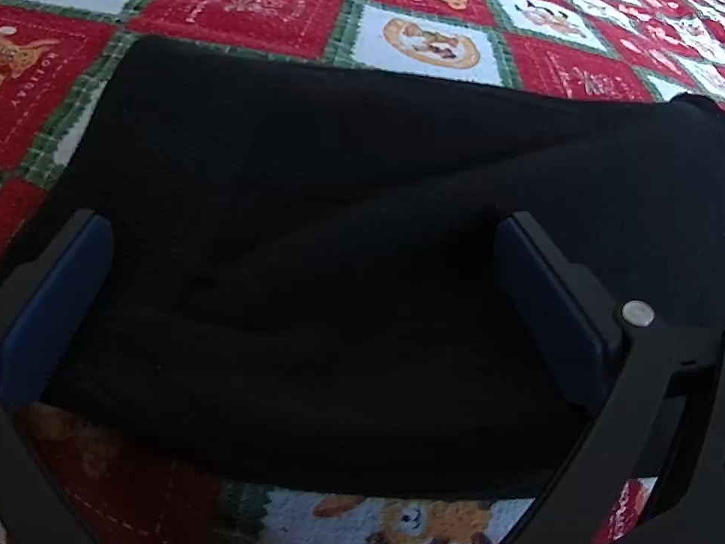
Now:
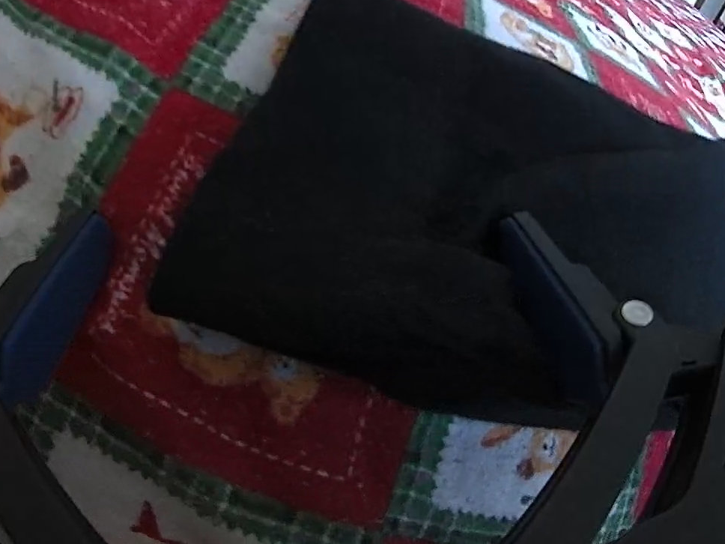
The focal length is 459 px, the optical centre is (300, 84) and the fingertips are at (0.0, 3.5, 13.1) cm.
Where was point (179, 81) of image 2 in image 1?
[18, 171]
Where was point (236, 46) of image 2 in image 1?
[68, 129]
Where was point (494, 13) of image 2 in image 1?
[377, 25]
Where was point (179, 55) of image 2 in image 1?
[22, 148]
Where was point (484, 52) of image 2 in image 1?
[292, 88]
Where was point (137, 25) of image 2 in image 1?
out of view
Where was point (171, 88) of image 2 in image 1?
[11, 177]
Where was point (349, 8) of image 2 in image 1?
[145, 81]
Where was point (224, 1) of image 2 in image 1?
[66, 88]
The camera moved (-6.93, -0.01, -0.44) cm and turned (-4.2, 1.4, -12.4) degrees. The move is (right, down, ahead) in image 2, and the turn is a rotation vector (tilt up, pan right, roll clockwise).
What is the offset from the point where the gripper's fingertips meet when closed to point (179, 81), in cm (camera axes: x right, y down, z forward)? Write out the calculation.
Same point in image 1: (18, 171)
Lens distortion: too large to triangulate
Estimated depth ≈ 14.1 cm
Right of the camera = (x − centre x) × depth / focal length = (179 − 300) × 14.1 / 459 = -3.7 cm
Down from the camera = (y − centre y) × depth / focal length = (81 − 84) × 14.1 / 459 = -0.1 cm
Offset = (right, down, depth) − fingertips = (-3.7, -0.1, 14.1) − (0.0, 3.5, 13.1) = (-3.7, -3.6, 1.0) cm
Between the fingers? no
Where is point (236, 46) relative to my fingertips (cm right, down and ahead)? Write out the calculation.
Same point in image 1: (68, 129)
Lens distortion: too large to triangulate
Estimated depth ≈ 15.9 cm
Right of the camera = (x − centre x) × depth / focal length = (236 − 300) × 15.9 / 459 = -2.2 cm
Down from the camera = (y − centre y) × depth / focal length = (46 − 84) × 15.9 / 459 = -1.3 cm
Offset = (right, down, depth) − fingertips = (-2.2, -1.3, 15.9) − (0.0, 3.5, 13.1) = (-2.2, -4.8, 2.8) cm
Between the fingers? no
